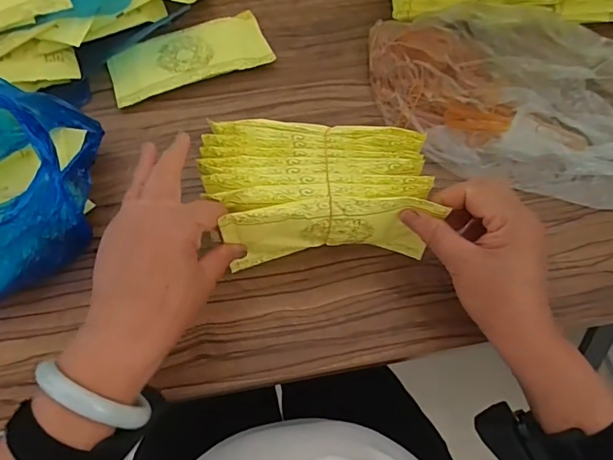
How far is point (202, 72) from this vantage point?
494mm

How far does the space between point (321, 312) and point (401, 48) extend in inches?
11.34

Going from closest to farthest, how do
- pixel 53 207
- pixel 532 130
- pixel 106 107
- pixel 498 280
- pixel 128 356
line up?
1. pixel 128 356
2. pixel 498 280
3. pixel 53 207
4. pixel 532 130
5. pixel 106 107

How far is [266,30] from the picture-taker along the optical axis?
0.535 m

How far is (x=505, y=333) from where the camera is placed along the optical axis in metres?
0.315

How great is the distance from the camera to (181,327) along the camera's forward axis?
30.1 centimetres

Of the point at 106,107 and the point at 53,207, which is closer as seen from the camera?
the point at 53,207

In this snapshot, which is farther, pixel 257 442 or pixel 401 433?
pixel 401 433

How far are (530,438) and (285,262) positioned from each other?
23.2 cm

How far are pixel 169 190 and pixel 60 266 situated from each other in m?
0.138

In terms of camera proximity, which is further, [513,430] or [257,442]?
[257,442]

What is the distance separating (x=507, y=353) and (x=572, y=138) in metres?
0.248

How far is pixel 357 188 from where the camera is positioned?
343 millimetres

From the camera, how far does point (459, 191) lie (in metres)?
0.340

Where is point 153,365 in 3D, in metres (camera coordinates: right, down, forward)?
(-0.095, 0.084, 0.285)

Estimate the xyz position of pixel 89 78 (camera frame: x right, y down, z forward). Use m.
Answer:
(-0.237, -0.165, 0.500)

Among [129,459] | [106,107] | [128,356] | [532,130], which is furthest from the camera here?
[129,459]

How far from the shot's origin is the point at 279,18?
546 mm

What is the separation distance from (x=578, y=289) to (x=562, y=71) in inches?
8.11

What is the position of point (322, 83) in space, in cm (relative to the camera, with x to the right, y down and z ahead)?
(1.8, -16.1, 50.6)

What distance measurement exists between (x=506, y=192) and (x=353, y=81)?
23.3 centimetres

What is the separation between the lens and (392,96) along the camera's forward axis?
1.565ft

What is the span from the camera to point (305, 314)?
38.9 centimetres
